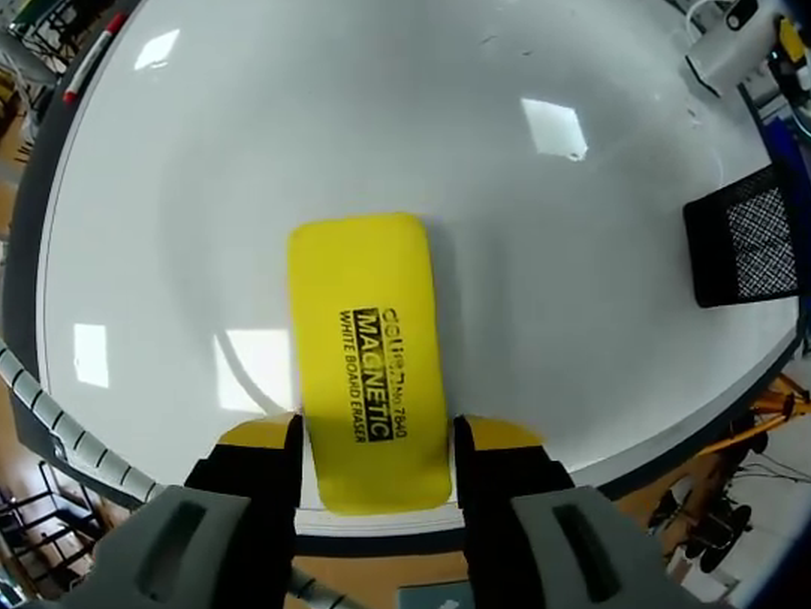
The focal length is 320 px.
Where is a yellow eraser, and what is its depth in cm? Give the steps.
Position in the image: (359, 271)
Opposite edges: (300, 372), (436, 358)
Size in pixels = √((436 − 300)² + (372 − 358)²) = 137 px
Real size ≈ 4.2 cm
Depth = focal length × real size ÷ size in pixels = 320 × 4.2 ÷ 137 = 9.8 cm
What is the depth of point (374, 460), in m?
0.089
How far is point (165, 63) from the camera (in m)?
0.154
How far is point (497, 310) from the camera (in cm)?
12.9
